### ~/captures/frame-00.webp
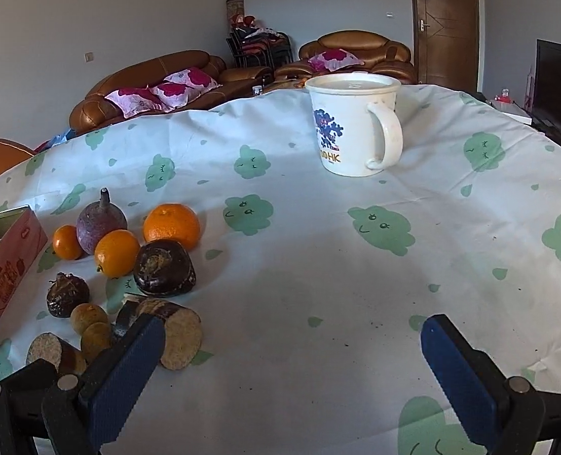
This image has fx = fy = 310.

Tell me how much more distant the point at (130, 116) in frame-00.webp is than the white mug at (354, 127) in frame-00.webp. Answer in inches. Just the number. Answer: 69.8
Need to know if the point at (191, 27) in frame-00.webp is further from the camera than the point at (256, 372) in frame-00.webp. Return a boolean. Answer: true
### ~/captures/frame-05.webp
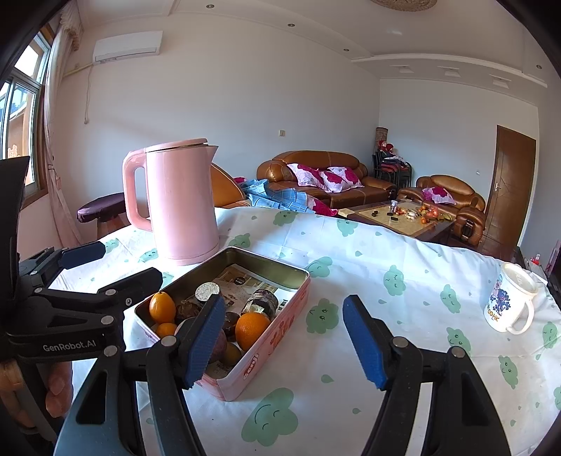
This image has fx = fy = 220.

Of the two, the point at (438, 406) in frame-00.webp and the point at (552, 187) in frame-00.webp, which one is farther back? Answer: point at (552, 187) in frame-00.webp
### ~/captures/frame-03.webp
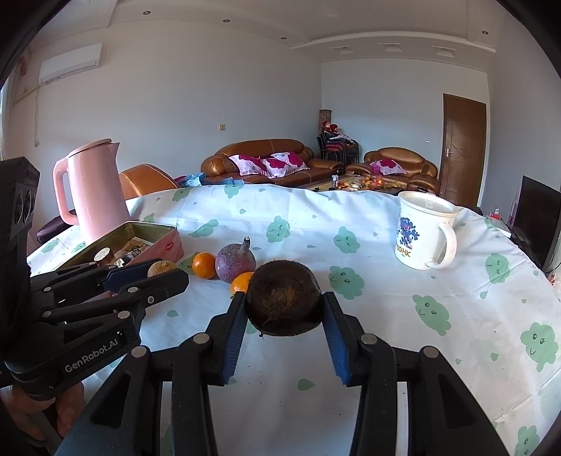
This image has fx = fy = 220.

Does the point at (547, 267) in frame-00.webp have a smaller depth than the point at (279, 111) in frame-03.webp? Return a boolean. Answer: true
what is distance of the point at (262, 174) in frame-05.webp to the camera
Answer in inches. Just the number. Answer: 103.3
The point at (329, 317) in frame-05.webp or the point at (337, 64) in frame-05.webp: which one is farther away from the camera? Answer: point at (337, 64) in frame-05.webp
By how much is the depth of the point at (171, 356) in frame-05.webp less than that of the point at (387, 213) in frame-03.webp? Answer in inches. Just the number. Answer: 11.7
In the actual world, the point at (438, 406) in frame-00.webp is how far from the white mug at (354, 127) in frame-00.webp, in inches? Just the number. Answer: 9.6
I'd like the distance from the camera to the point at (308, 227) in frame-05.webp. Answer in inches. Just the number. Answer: 17.5
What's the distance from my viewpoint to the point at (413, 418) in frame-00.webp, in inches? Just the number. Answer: 4.7
